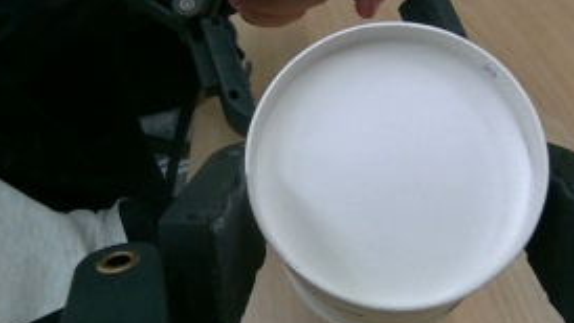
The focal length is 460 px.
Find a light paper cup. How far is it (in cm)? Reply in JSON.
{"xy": [399, 152], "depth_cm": 8.2}
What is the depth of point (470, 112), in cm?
8.4
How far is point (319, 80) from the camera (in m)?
0.09
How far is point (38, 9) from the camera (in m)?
0.30
